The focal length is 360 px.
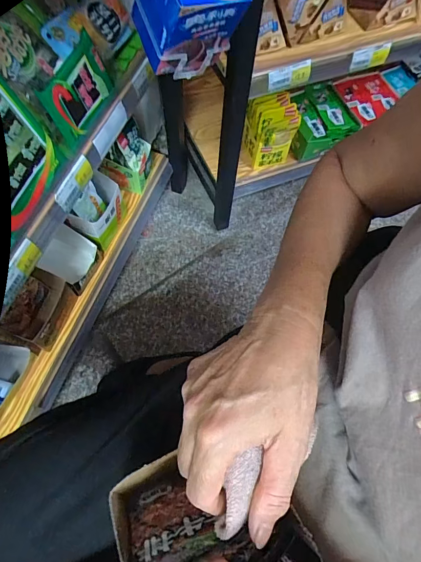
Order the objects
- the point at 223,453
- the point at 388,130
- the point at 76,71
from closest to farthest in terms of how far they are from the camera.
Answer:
the point at 223,453 → the point at 388,130 → the point at 76,71

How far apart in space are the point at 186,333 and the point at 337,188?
54.5cm

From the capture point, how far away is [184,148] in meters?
0.89

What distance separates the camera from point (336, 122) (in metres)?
0.83

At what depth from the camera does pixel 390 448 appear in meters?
0.23

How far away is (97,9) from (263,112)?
1.154 feet

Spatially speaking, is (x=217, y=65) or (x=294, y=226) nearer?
(x=294, y=226)

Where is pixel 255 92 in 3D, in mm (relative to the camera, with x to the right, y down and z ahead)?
(81, -338, 641)

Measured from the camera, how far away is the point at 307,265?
266 millimetres

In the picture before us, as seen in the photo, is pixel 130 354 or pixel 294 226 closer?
pixel 294 226

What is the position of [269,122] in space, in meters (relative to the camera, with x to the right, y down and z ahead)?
(0.122, -0.326, 0.739)

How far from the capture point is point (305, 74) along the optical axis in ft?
1.99

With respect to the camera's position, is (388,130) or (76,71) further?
(76,71)

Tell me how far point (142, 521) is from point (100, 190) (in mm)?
600

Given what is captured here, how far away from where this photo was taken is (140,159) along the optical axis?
0.77 m

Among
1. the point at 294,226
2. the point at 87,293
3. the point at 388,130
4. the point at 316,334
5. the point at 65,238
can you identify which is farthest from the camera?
the point at 65,238

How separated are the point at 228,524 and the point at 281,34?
66.7cm

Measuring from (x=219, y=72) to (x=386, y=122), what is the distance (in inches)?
17.02

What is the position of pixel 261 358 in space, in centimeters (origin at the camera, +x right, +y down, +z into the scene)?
(3.1, 4.8, 22.0)

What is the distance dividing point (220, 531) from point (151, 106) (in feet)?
3.04

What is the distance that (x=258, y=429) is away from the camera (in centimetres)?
20.4

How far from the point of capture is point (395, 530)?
20.5cm

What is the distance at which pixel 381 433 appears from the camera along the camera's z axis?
233 millimetres
